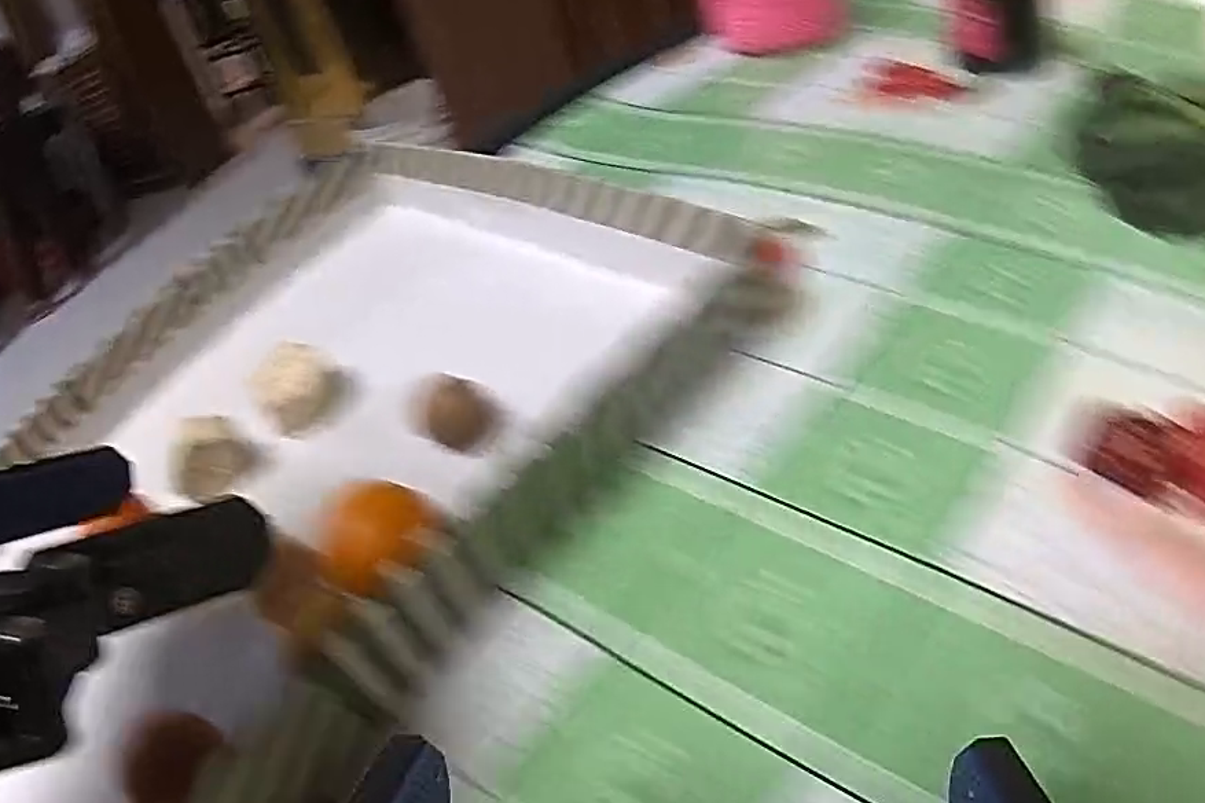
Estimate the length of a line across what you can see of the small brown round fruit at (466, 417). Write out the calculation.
Actual size ≈ 2.6 cm
Opposite edges: (416, 401), (496, 427)
Apparent size = √((496 - 416)² + (427 - 401)²) = 84 px
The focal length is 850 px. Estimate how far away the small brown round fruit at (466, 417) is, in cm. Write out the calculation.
Depth = focal length × actual size / apparent size = 850 × 2.6 / 84 = 26.3 cm
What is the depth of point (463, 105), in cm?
156.8
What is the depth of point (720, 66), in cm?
44.2
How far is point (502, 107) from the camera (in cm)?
151.7
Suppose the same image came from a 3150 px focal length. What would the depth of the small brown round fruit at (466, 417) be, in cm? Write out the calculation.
Depth = focal length × actual size / apparent size = 3150 × 2.6 / 84 = 97.5 cm
